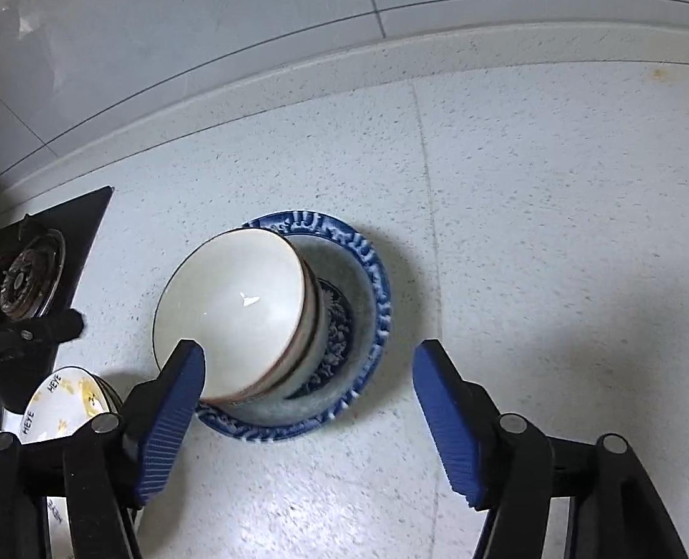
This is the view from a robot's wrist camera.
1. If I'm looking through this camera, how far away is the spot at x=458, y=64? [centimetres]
36.2 centimetres.
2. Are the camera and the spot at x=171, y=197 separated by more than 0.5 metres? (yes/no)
No.
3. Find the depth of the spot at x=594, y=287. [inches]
9.7 inches.
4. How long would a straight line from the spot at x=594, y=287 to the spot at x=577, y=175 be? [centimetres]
10.6 centimetres.
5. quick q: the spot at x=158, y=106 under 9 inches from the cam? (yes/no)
No.
